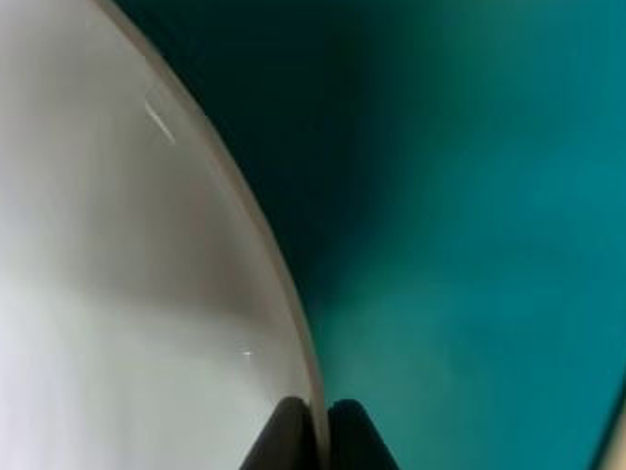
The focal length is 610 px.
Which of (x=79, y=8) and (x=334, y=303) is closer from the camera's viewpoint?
(x=79, y=8)

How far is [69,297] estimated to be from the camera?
0.115m

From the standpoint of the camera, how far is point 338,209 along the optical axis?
0.366 ft

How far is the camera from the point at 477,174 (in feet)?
0.353

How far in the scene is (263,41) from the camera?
4.02 inches

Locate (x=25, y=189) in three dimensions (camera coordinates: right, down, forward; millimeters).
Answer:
(-52, -8, 109)

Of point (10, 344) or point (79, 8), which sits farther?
point (10, 344)

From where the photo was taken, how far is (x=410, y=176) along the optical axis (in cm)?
10.9

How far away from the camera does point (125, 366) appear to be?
0.118 m

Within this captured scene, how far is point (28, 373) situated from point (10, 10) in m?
0.069

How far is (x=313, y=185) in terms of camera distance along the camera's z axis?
110 mm

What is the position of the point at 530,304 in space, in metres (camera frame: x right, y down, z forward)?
(0.042, 0.013, 0.116)

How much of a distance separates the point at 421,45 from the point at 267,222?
0.042m

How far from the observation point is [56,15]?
9.8 cm

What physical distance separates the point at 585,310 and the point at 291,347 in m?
0.057

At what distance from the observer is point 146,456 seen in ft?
0.404

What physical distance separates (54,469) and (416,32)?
0.112 meters

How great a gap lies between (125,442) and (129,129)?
63mm

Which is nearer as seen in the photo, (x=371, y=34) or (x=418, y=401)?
(x=371, y=34)

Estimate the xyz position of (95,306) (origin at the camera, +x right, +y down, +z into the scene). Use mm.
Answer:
(-41, 13, 115)
